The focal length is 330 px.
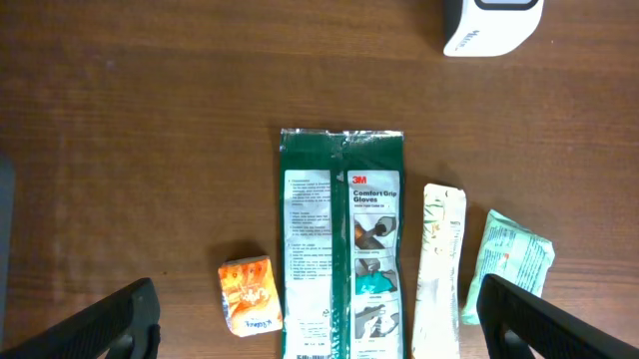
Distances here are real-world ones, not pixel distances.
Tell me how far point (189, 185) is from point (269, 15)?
0.22 metres

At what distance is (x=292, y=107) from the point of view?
1.218 ft

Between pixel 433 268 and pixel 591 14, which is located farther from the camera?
pixel 591 14

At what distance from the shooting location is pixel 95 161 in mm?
345

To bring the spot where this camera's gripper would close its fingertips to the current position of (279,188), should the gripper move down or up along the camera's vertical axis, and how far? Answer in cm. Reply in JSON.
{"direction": "up", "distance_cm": 2.4}

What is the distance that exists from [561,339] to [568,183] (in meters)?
0.43

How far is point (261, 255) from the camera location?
1.174 ft

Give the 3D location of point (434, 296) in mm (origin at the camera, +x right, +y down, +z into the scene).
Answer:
(121, 123, 341)

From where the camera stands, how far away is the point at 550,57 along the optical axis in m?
0.41

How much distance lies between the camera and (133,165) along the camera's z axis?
0.35m

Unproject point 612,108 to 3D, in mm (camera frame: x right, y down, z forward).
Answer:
(378, -93, 416)

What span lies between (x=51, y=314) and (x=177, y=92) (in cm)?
26.6

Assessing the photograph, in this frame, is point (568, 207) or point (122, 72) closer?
point (122, 72)

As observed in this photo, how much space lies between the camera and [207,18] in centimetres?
36.6

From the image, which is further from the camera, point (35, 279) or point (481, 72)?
point (481, 72)

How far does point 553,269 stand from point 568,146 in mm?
156

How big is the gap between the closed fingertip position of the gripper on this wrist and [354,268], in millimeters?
261

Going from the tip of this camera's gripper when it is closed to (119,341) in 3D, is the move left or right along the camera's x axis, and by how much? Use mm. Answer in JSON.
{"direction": "left", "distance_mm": 50}

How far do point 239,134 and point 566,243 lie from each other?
16.49 inches

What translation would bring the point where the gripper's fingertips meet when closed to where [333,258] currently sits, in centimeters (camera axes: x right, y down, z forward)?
(1.5, 5.0, 25.1)

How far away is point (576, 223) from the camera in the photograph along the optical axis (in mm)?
401

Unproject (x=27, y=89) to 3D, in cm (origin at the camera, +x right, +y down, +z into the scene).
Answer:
(-31.2, -9.7, 34.1)

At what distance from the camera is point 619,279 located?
40.3 centimetres

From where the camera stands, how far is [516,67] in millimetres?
404

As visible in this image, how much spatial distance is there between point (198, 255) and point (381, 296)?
20.3 cm
